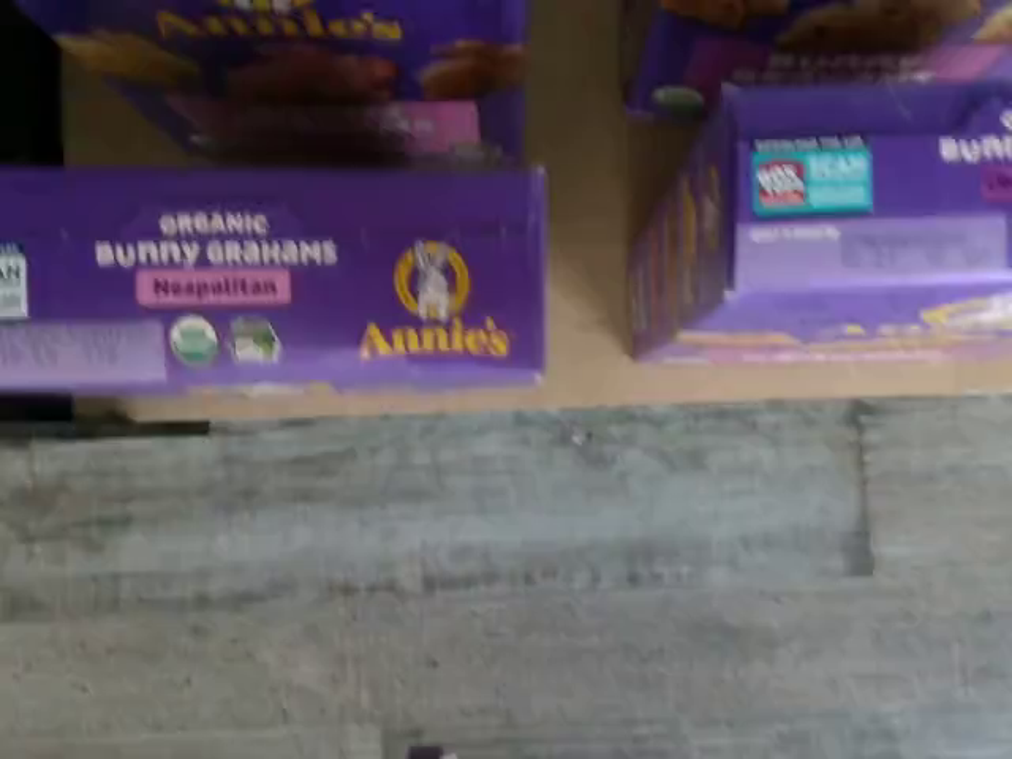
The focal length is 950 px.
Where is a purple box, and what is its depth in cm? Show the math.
Pixel: (149, 280)
Edges: (272, 173), (272, 386)
Apparent size = 386 − 173 = 213 px
Actual size ≈ 4.5 cm
Distance from the camera = focal length × actual size ÷ apparent size = 950 × 4.5 ÷ 213 = 20.1 cm
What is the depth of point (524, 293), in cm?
20.0
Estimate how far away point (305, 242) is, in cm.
19.9
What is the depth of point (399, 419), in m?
0.472
